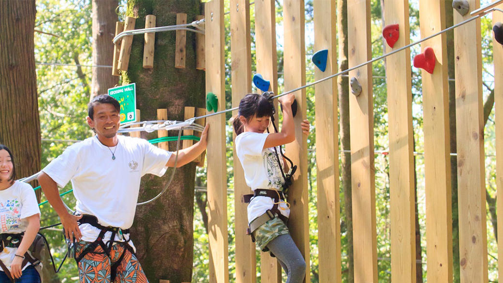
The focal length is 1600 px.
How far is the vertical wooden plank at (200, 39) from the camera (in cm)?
1140.6
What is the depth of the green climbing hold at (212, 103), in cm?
1012.5
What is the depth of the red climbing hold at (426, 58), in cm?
805.5
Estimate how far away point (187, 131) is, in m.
11.133
